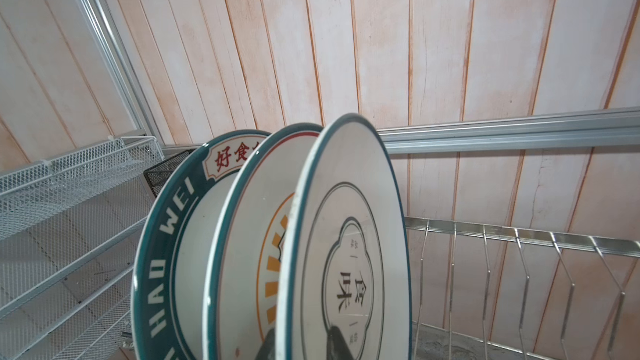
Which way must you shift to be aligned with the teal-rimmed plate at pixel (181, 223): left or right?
Left
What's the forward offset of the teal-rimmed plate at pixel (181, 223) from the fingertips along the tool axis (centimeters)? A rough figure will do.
Around 6 centimetres
